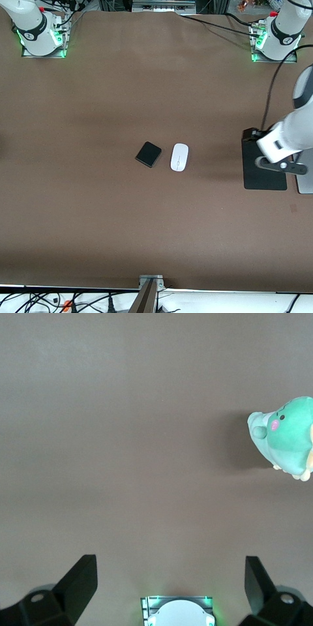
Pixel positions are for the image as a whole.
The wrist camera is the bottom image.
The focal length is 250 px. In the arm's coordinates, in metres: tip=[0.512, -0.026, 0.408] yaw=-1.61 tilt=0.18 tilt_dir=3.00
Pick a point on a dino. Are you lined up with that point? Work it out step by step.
Dino: pixel (296, 435)
Going straight down, the gripper lands at: (186, 443)
Gap right in the picture ≈ 0.169 m
Gap up in the picture ≈ 0.044 m
Picture right, in the arm's axes = (cos(yaw), sin(yaw)) = (cos(-1.61), sin(-1.61)) = (-0.039, -0.999)
Picture up, in the arm's axes = (-sin(yaw), cos(yaw)) = (0.999, -0.039)
Move = gap right × picture right + gap up × picture up = 0.169 × (-0.039, -0.999) + 0.044 × (0.999, -0.039) = (0.037, -0.171) m
Target = tip + move = (0.512, -0.026) + (0.037, -0.171) = (0.549, -0.197) m
Length of the move = √(0.037² + (-0.171)²) = 0.175 m
Lined up (within 0.02 m)? 0.175 ≥ 0.02, so no
